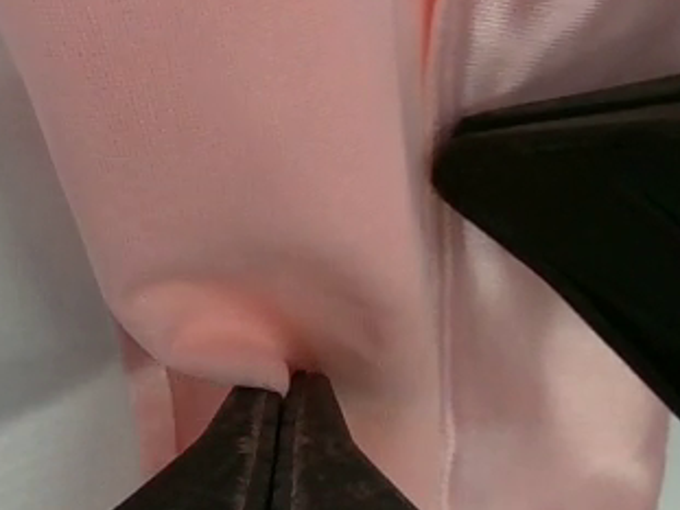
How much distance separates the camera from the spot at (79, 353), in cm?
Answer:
approx. 15.1 cm
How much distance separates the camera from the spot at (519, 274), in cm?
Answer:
approx. 18.7 cm
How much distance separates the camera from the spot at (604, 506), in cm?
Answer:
approx. 21.9 cm
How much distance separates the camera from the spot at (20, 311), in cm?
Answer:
approx. 14.2 cm
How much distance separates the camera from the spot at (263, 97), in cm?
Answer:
approx. 13.7 cm
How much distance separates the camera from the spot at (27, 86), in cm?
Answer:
approx. 12.4 cm
